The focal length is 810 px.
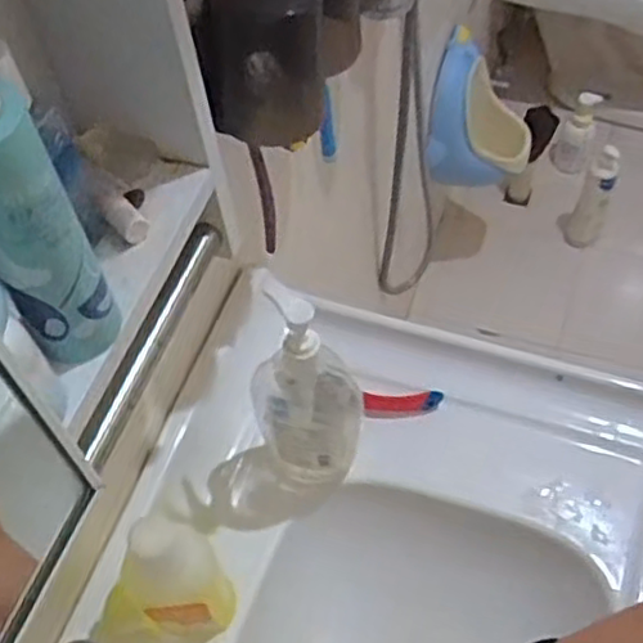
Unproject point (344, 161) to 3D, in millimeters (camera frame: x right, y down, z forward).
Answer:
(31, -212, 1134)

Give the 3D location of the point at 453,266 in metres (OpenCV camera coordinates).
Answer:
(0.290, -0.114, 1.799)

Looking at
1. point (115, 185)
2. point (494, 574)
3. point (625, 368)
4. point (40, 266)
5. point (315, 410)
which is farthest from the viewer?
point (625, 368)

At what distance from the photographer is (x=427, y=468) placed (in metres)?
0.705

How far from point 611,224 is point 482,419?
120.9 centimetres

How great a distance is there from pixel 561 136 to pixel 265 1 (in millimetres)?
1559

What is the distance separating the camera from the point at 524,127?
5.230ft

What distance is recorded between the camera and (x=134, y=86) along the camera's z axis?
440 millimetres

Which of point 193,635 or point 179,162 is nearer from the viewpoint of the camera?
point 179,162

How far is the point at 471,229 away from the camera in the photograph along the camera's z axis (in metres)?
1.845

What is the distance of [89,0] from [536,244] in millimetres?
1506

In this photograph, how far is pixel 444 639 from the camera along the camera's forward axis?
0.693 m

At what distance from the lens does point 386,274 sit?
1.379 m

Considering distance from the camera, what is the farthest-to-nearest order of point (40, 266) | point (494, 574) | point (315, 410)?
point (494, 574) > point (315, 410) > point (40, 266)

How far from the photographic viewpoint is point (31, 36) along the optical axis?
43.4 centimetres

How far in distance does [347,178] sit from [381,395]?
49.3cm

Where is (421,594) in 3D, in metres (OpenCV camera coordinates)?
(0.089, 0.243, 0.695)

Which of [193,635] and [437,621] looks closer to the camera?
[193,635]

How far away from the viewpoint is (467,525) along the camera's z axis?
688 millimetres

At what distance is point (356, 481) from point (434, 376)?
124 millimetres

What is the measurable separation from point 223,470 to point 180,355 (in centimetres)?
10.9

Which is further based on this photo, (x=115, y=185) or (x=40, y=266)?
(x=115, y=185)

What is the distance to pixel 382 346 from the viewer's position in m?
0.746
